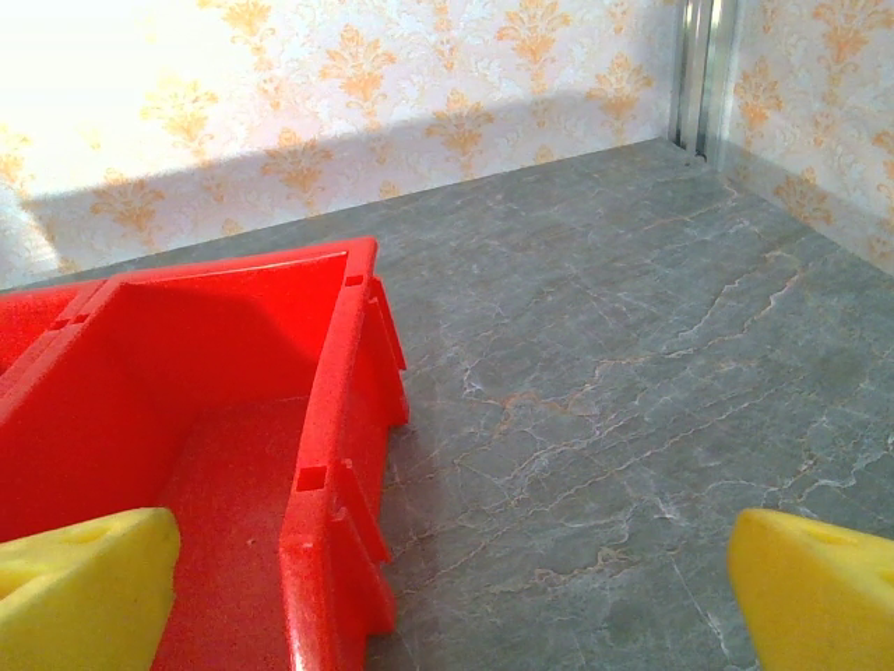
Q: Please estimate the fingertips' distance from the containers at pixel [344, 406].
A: From the fingertips, the distance to the containers at pixel [344, 406] comes to 0.069 m.
